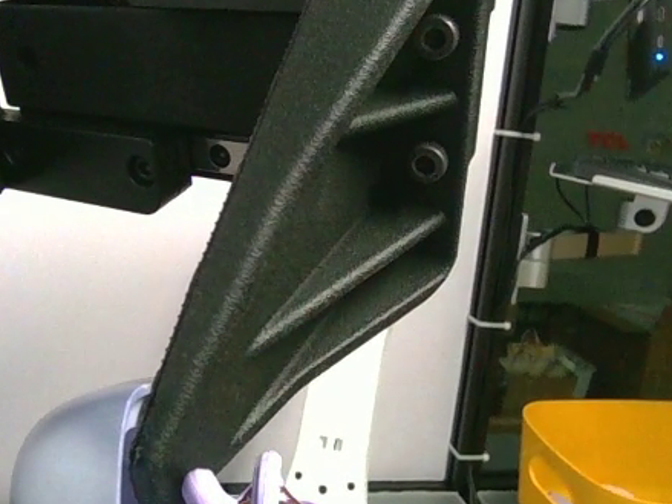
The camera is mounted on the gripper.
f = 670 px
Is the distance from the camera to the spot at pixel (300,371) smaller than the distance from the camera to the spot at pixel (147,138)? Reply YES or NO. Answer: YES
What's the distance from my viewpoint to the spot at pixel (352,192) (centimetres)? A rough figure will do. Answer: approximately 11cm
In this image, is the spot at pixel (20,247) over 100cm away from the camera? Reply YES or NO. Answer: NO
